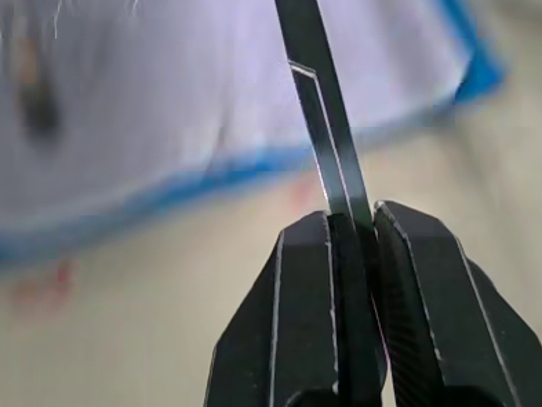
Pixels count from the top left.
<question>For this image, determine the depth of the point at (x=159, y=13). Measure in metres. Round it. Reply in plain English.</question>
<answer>Looking through the camera, the point at (x=159, y=13) is about 0.20 metres away.</answer>
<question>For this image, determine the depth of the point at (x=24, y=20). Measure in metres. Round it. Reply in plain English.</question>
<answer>Looking through the camera, the point at (x=24, y=20) is about 0.20 metres away.</answer>
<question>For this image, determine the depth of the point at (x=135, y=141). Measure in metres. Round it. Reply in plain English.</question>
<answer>Looking through the camera, the point at (x=135, y=141) is about 0.19 metres away.</answer>
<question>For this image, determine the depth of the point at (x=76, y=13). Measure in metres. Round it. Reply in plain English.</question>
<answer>Looking through the camera, the point at (x=76, y=13) is about 0.20 metres away.</answer>
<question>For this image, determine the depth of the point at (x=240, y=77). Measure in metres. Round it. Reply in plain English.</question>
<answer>Looking through the camera, the point at (x=240, y=77) is about 0.19 metres away.</answer>
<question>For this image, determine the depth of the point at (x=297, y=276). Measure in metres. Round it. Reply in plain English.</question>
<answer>Looking through the camera, the point at (x=297, y=276) is about 0.07 metres away.</answer>
